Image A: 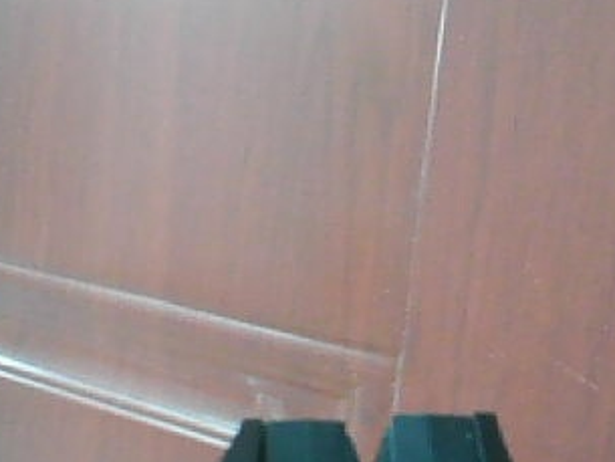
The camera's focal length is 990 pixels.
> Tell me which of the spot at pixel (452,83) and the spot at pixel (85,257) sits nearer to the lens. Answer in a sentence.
Pretty sure it's the spot at pixel (452,83).
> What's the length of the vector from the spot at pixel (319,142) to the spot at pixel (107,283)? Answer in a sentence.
I get 8.6 centimetres.
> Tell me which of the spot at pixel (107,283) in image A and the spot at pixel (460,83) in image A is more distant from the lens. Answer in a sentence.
The spot at pixel (107,283) in image A is the more distant one.
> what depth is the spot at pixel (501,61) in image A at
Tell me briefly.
Maybe 25.8 centimetres.
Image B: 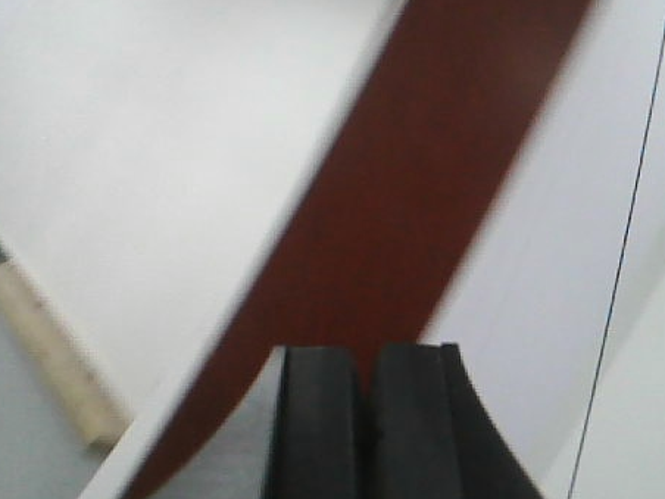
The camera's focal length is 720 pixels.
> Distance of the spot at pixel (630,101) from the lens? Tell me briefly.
139.8 centimetres or so.
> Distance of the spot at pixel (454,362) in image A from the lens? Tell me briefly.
Somewhere near 26.5 centimetres.
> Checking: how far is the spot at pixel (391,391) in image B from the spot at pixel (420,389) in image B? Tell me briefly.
approx 0.4 centimetres
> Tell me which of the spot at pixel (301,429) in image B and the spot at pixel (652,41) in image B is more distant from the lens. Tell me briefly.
Looks like the spot at pixel (652,41) in image B.
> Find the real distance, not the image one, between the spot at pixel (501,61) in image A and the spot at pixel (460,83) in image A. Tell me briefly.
Roughly 1.2 centimetres in a straight line.
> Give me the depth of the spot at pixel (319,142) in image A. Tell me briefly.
Depth: 27.9 centimetres.
